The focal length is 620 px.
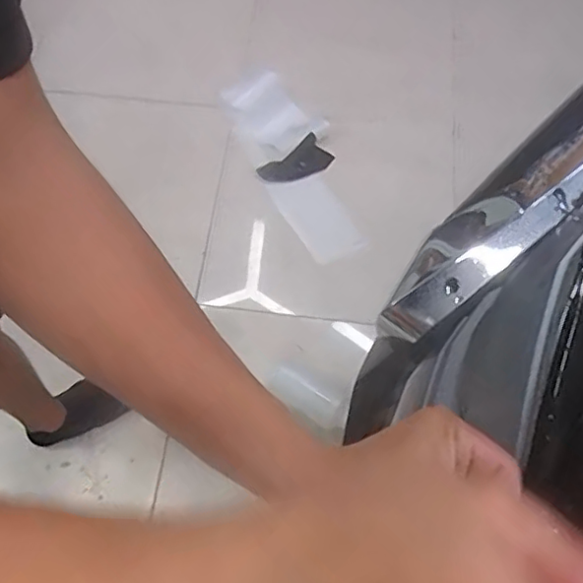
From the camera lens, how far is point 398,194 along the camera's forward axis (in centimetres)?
181.4

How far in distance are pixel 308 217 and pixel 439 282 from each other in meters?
1.117

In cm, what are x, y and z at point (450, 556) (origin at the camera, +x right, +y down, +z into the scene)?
(5.6, 9.3, 21.8)

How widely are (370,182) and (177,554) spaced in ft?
5.696

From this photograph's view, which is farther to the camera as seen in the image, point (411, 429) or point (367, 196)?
point (367, 196)

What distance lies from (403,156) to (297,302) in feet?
2.058

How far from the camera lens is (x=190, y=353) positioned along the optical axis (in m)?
0.346

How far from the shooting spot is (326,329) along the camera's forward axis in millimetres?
1515

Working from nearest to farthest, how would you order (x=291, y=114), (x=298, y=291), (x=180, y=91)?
(x=298, y=291) < (x=291, y=114) < (x=180, y=91)

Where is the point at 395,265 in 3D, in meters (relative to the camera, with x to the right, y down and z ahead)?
(0.276, -0.069, 1.652)

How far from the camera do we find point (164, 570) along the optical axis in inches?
9.11

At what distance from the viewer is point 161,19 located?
2.423m

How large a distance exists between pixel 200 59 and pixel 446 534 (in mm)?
2417

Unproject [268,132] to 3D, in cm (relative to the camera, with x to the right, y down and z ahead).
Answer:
(-6.3, -43.4, 169.7)

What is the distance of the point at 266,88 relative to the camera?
1.763 meters

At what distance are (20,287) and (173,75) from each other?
2.226 meters

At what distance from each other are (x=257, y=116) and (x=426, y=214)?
21.36 inches

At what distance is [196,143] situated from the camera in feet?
5.584

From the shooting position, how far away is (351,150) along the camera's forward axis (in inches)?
78.16

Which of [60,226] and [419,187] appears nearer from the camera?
[60,226]

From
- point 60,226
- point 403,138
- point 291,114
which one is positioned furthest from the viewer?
point 403,138

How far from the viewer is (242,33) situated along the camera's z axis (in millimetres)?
2365

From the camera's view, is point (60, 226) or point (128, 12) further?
point (128, 12)
